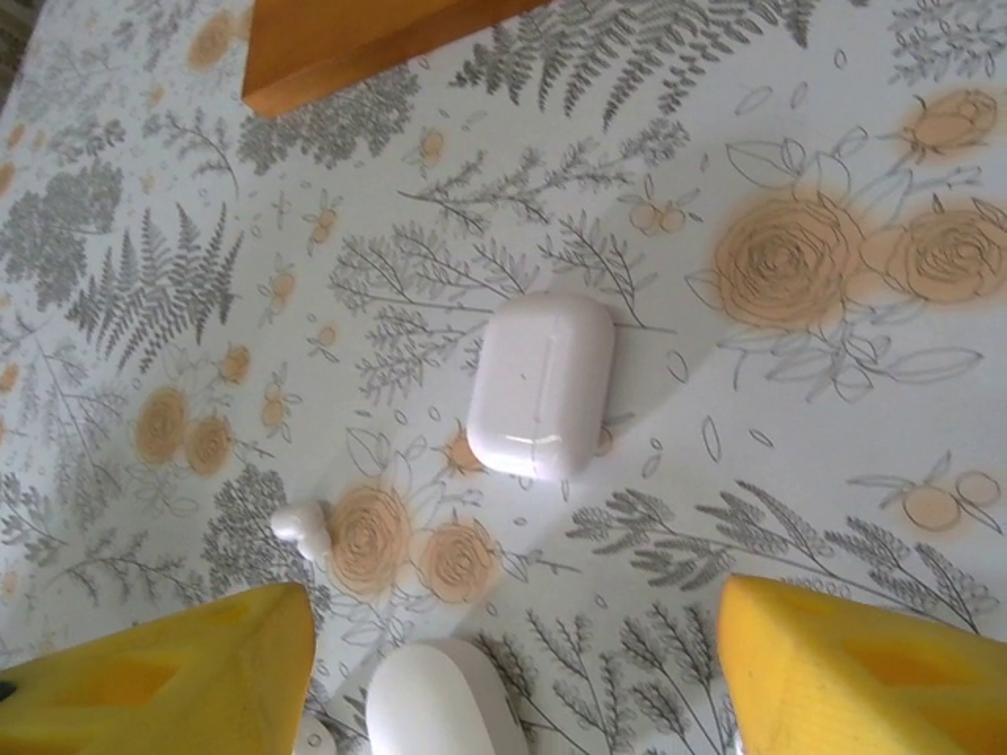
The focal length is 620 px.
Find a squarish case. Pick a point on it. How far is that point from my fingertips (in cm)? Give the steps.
Where the fingertips would meet: at (515, 611), depth ~ 9.3 cm
Squarish case: at (540, 383), depth ~ 18.8 cm
Ahead = object depth - fingertip depth = 18.8 - 9.3 = 9.5 cm
Right of the fingertips ~ 0.9 cm
Down from the fingertips ~ -3.4 cm
Distance = sqrt(ahead**2 + right**2 + down**2) = sqrt(9.5**2 + 0.9**2 + (-3.4)**2) = 10.1 cm
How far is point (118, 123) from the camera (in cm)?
40.6
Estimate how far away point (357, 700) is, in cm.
21.7
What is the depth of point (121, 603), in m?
0.290
